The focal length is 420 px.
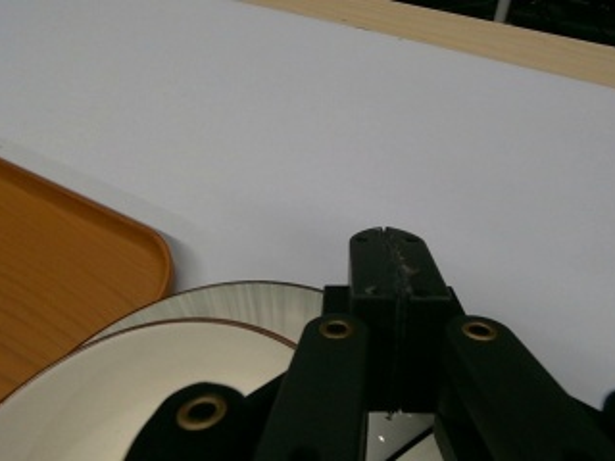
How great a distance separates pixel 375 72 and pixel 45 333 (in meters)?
0.258

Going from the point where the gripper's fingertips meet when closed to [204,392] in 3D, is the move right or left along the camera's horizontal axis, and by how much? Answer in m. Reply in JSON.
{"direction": "left", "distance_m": 0.034}

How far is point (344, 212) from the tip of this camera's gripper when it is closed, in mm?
119

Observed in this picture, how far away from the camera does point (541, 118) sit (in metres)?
0.261

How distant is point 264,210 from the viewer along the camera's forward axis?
0.772 ft

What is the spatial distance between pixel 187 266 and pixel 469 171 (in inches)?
6.53

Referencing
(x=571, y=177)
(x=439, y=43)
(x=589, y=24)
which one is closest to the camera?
(x=571, y=177)

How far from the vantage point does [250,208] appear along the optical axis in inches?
9.33

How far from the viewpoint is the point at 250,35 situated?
347 mm

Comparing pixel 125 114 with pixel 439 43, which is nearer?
pixel 125 114

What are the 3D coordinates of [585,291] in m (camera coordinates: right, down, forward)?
(0.132, 0.029, 0.187)

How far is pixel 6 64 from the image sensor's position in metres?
0.353

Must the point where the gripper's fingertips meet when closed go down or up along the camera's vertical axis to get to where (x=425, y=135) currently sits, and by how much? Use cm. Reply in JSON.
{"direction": "up", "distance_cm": 6.7}

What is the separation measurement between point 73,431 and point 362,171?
0.183 meters

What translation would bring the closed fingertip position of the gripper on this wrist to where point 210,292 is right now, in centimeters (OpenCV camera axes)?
(-5.7, 1.9, 6.3)

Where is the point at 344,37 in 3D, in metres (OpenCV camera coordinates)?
(0.031, -0.156, 0.334)

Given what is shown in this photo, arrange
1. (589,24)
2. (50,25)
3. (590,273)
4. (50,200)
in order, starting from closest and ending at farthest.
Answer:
(590,273), (50,200), (50,25), (589,24)

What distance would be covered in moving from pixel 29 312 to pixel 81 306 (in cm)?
2.5

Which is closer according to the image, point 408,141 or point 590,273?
point 590,273

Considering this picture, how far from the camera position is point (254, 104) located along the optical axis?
293 mm

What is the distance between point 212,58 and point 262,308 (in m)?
0.238

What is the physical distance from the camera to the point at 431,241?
0.694 ft

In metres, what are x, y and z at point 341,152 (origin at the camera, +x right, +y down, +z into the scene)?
(0.021, -0.048, 0.257)

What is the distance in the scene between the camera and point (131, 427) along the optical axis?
11.3 centimetres

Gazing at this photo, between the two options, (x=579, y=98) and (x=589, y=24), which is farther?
(x=589, y=24)

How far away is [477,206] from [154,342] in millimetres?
176

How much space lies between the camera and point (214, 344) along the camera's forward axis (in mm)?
120
